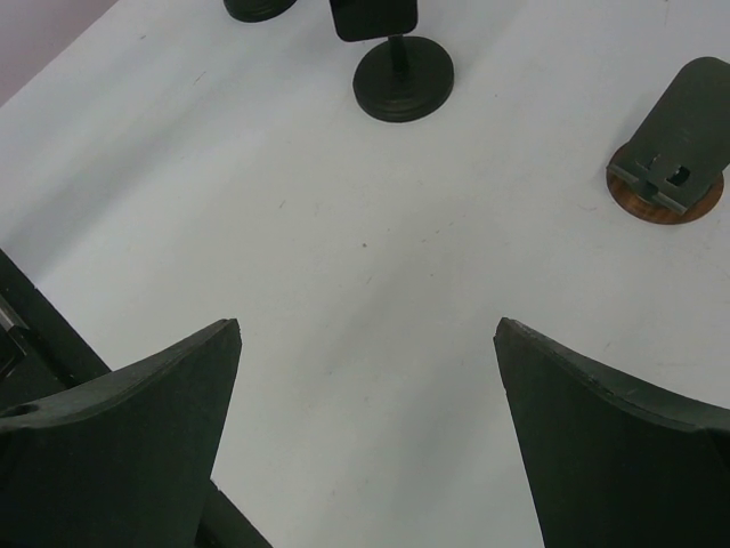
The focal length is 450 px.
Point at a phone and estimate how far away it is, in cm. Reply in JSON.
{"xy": [361, 19], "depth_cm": 37.2}
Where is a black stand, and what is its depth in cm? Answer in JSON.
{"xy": [404, 79], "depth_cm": 48.6}
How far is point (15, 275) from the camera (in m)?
0.51
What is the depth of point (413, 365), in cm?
38.5
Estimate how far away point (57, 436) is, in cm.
6.4
